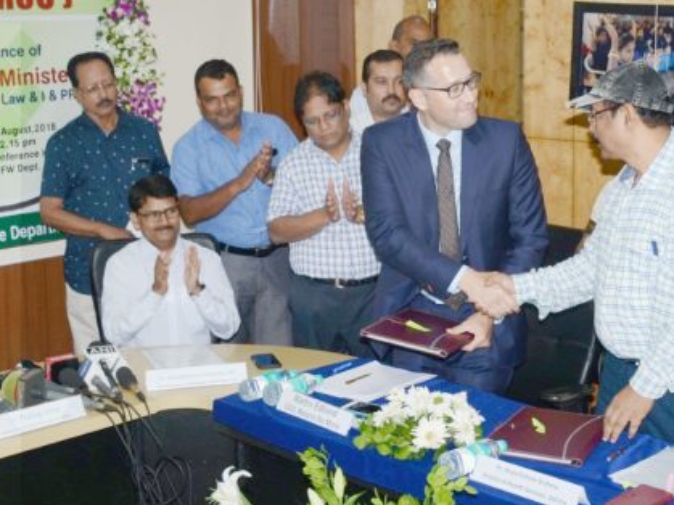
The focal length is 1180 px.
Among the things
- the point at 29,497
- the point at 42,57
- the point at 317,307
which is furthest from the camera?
the point at 42,57

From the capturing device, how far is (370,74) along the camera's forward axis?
16.9ft

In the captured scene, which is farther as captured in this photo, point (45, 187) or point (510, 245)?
point (45, 187)

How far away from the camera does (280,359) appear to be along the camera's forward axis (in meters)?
3.96

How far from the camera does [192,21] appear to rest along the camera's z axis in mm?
6239

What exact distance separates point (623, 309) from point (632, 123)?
1.62ft

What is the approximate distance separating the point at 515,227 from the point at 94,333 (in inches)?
90.7

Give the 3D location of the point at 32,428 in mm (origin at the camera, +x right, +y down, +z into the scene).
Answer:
(-854, 496, 3356)

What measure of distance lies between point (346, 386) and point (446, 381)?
308mm

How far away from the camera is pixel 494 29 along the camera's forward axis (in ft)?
20.9

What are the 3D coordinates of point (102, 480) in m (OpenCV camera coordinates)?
(-0.73, 0.70, 3.68)

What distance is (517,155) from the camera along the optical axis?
12.5 feet

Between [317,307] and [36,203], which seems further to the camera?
[36,203]

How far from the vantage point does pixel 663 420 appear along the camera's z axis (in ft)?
10.4

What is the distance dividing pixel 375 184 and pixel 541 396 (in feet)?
2.86

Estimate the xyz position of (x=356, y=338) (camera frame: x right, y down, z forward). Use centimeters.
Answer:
(8, 35, 476)

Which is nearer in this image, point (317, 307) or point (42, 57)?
point (317, 307)

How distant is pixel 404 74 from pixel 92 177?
1985 mm

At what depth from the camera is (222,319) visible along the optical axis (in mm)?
4373

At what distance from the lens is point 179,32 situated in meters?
6.18

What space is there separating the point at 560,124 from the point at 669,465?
128 inches

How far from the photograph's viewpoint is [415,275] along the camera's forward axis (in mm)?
3752

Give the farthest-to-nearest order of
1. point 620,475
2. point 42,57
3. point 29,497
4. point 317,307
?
1. point 42,57
2. point 317,307
3. point 29,497
4. point 620,475
